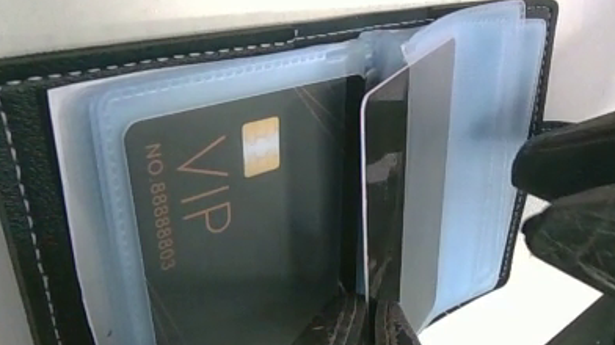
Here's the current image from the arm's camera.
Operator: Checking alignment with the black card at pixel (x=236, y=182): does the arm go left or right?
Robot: Easy: left.
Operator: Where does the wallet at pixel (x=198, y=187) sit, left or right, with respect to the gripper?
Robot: Confirmed: left.
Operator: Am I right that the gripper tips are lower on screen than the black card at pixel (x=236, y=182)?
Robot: Yes.
